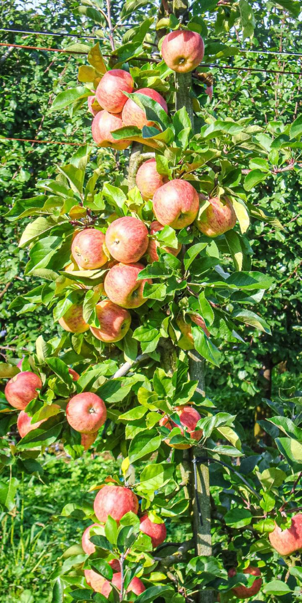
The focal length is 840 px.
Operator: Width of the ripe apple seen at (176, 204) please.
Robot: 0.08 m.
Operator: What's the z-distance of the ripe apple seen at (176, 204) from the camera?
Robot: 1.31 m.
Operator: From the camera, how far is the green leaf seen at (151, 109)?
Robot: 1.35 m.
